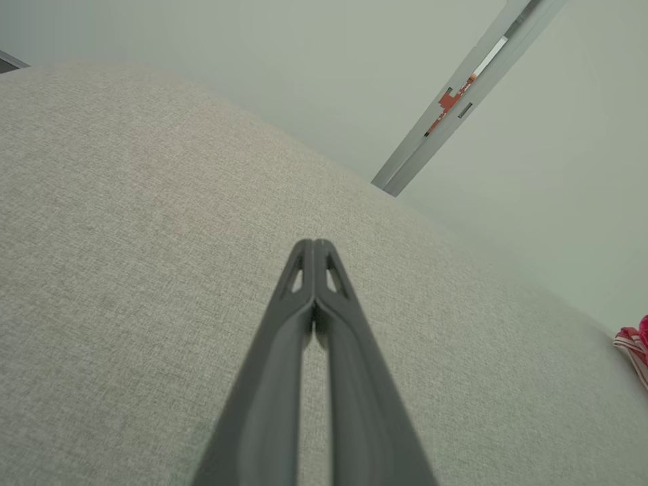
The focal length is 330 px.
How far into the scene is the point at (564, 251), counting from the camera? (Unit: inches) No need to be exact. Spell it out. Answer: Thirty-four inches
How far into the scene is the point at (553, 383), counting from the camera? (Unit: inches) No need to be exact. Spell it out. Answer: Fourteen inches
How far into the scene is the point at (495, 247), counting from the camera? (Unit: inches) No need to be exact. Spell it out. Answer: Thirty-five inches
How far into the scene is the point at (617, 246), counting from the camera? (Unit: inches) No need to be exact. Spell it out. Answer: Thirty-three inches
